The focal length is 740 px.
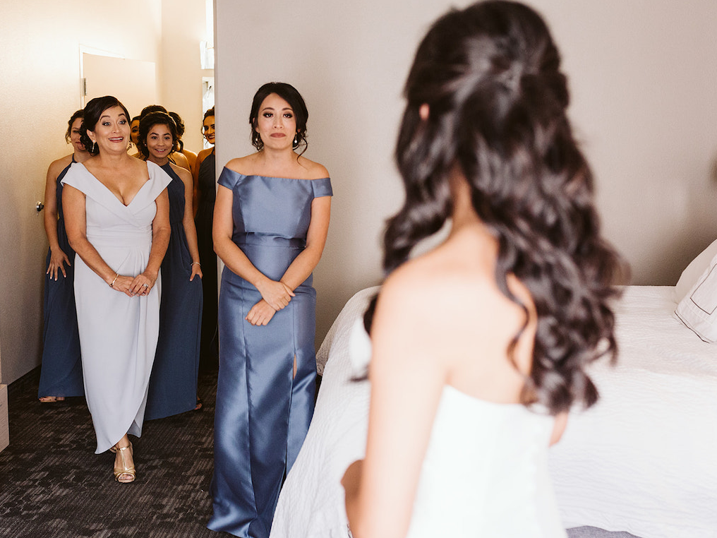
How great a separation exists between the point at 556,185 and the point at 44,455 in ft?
10.7

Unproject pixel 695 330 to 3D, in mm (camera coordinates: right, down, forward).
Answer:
(1313, 241, 2926)

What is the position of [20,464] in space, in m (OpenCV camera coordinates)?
(-1.55, 0.90, 3.36)

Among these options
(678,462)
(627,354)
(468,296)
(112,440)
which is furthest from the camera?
(112,440)

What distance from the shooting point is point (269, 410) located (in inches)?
113

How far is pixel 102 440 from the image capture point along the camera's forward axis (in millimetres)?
3335

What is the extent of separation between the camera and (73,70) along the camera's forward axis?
5291 millimetres

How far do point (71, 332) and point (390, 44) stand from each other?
2.48 metres

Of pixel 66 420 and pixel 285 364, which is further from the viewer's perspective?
pixel 66 420

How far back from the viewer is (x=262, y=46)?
13.2ft

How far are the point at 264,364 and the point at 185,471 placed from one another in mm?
861

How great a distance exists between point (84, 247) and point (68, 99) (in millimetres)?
2400

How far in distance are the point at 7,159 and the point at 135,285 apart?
5.27 feet

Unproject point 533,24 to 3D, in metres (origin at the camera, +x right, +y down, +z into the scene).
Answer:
(0.21, -0.29, 0.89)

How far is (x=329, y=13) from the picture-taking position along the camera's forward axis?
401cm

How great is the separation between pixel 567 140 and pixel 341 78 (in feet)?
10.8

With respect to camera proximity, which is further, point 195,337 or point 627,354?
point 195,337

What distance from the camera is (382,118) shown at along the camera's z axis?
13.4 ft

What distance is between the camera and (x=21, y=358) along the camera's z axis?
176 inches

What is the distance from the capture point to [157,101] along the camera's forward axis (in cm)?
727

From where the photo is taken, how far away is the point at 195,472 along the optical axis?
10.9 ft

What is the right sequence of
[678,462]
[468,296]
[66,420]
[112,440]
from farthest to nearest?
[66,420] → [112,440] → [678,462] → [468,296]

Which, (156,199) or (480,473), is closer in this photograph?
(480,473)
